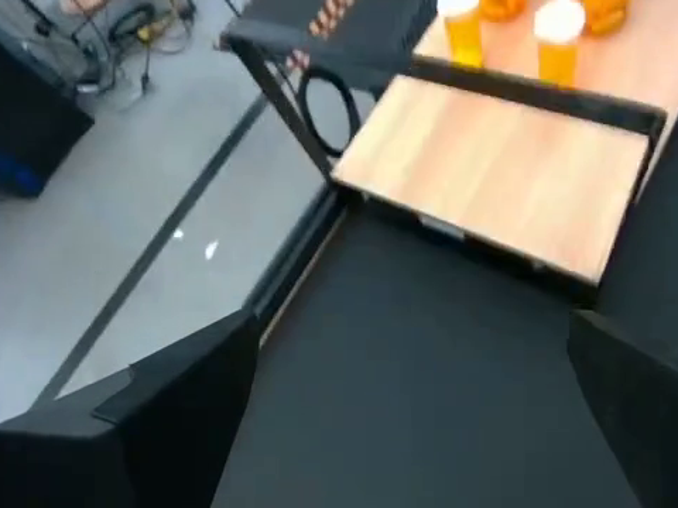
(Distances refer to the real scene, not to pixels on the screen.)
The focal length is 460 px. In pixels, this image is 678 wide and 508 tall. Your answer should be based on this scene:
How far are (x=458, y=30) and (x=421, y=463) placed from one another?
283 mm

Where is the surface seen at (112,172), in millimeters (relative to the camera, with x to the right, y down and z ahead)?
(-942, -338, 1970)

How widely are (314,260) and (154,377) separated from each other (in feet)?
0.971

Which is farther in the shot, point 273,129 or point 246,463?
point 273,129

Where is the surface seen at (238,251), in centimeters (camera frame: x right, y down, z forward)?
(-32.9, -0.7, 152.9)

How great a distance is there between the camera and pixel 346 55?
0.629ft

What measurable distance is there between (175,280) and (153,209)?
1.164ft

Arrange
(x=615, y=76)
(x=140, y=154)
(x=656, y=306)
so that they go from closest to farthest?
(x=656, y=306) → (x=615, y=76) → (x=140, y=154)

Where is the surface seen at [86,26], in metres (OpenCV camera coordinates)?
(-1.322, -1.199, 2.489)

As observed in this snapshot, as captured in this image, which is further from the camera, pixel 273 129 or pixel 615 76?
pixel 273 129

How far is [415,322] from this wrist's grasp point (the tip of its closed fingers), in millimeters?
215

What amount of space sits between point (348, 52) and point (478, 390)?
0.212 metres

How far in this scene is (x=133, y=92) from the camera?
215.0cm

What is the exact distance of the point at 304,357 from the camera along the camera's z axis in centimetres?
33.9

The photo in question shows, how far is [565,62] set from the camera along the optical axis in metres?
0.270

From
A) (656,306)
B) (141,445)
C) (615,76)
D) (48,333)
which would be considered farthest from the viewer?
(48,333)

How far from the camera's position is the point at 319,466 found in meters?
0.302

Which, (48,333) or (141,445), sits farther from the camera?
(48,333)

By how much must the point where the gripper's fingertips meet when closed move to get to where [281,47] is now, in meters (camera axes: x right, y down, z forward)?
(-0.044, -0.115, 0.104)

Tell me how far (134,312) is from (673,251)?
1606mm

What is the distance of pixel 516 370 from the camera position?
281 mm

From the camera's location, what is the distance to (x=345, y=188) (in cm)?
35.0

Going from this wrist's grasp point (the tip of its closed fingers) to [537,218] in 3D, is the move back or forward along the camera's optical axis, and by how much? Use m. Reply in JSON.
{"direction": "forward", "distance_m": 0.162}

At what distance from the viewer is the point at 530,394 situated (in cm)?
27.2

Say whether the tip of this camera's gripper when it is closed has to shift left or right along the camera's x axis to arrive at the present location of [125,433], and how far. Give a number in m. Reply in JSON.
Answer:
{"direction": "left", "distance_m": 0.045}

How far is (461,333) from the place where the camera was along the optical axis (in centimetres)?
30.4

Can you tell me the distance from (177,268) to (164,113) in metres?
0.790
